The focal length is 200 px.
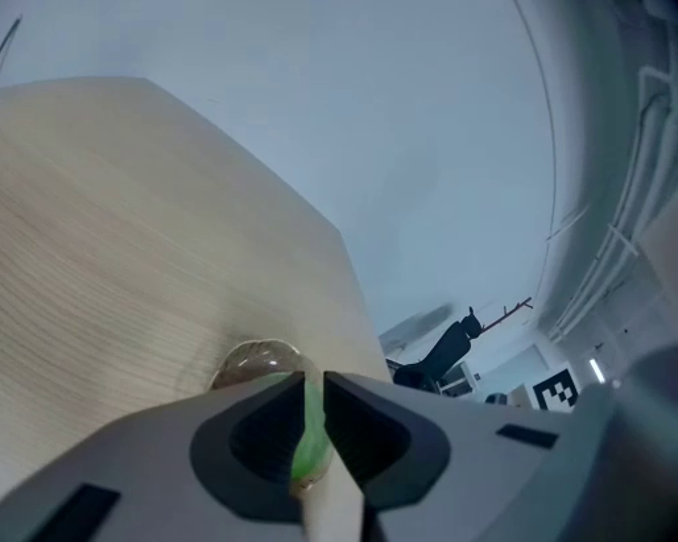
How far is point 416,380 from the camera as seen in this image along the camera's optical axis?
1.427 meters

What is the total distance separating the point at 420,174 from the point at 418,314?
1.192 m

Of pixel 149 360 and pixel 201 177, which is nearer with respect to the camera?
pixel 149 360

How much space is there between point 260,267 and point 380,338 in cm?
169.3

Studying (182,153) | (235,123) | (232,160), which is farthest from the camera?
(235,123)

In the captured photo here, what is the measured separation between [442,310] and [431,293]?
14.48 inches

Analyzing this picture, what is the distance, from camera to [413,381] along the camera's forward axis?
144.2 centimetres

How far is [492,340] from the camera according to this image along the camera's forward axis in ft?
10.013

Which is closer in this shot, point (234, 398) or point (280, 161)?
point (234, 398)

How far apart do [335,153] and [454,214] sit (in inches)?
28.71

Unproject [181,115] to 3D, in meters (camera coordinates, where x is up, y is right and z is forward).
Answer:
(0.443, -0.420, 0.364)

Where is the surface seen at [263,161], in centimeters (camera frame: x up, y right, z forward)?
(41.6, -27.5, 65.7)

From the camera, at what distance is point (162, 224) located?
0.623 ft

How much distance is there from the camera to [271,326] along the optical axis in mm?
258

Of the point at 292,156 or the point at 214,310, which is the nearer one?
the point at 214,310

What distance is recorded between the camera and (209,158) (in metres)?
0.366

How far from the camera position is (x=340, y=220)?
0.916 meters

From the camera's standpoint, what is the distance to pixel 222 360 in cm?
17.1

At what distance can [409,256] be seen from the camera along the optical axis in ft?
3.842

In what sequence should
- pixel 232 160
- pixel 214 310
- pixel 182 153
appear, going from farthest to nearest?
pixel 232 160 → pixel 182 153 → pixel 214 310

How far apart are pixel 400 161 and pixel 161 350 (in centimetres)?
93.6

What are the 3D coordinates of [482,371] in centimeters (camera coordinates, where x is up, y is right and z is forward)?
(-234.1, 347.3, 402.1)

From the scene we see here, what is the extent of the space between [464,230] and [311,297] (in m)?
1.131
